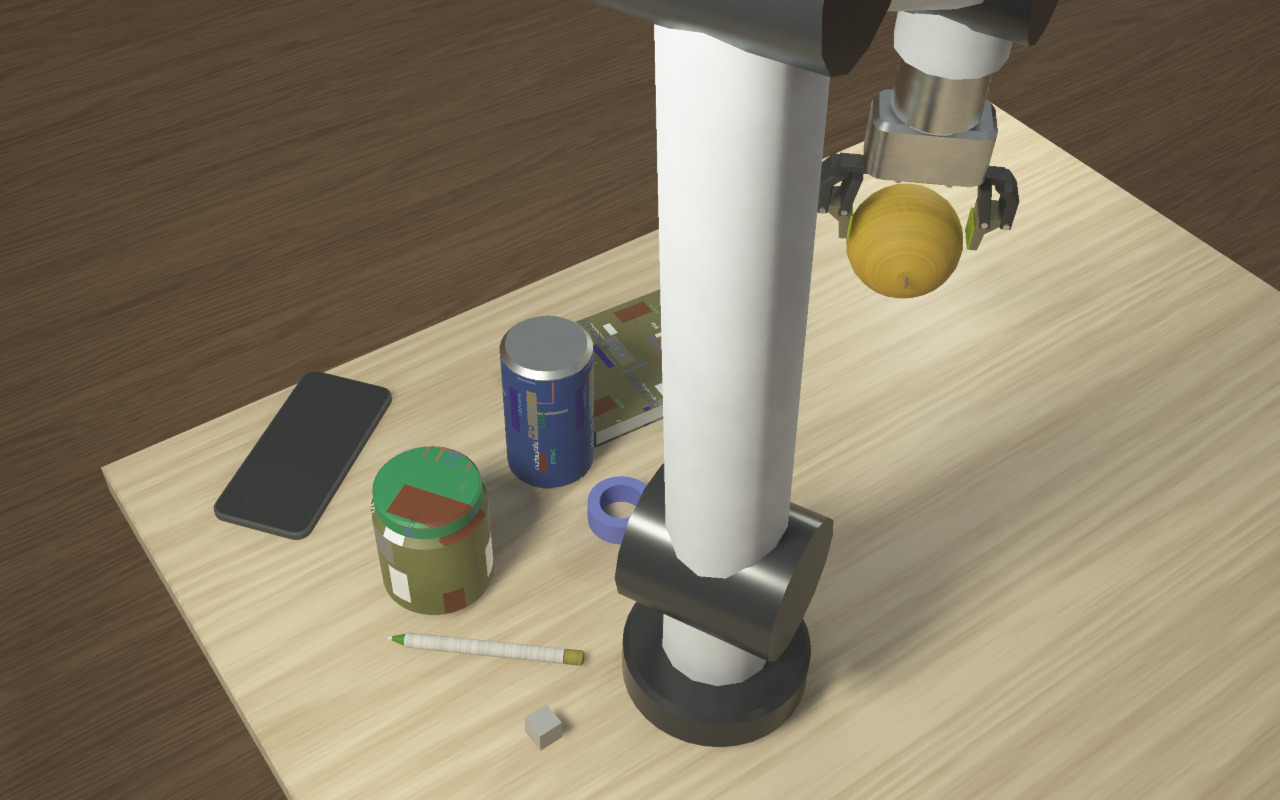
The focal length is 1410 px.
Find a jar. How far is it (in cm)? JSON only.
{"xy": [432, 530], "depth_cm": 90.8}
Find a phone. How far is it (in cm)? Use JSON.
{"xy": [303, 455], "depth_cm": 106.5}
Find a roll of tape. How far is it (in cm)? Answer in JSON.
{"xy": [608, 496], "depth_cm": 104.0}
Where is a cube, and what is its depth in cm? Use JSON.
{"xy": [543, 727], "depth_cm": 89.3}
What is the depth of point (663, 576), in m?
0.828
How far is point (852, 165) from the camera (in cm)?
95.4
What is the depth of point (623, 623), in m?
0.972
